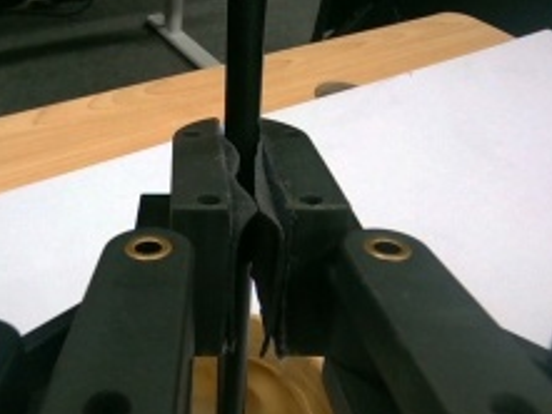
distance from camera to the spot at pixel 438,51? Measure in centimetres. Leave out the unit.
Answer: 53
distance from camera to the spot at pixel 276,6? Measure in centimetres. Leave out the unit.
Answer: 213
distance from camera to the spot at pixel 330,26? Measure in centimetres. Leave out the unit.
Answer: 146
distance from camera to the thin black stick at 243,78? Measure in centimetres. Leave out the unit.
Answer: 10
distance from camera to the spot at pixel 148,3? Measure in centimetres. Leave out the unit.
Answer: 203
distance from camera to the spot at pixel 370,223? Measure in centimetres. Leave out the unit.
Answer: 31
